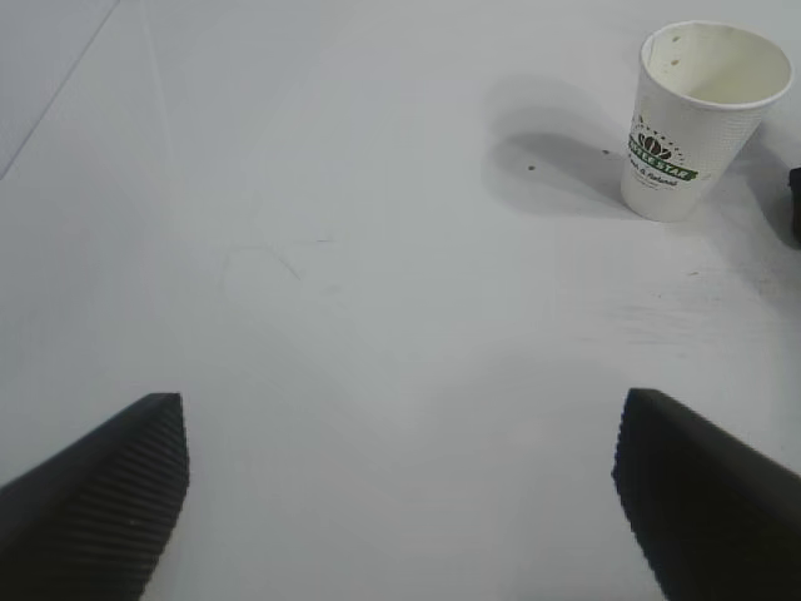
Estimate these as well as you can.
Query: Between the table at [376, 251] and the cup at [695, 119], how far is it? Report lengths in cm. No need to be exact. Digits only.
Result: 22
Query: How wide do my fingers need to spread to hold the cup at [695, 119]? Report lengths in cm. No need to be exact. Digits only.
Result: 8
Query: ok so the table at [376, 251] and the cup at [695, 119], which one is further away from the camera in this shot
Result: table
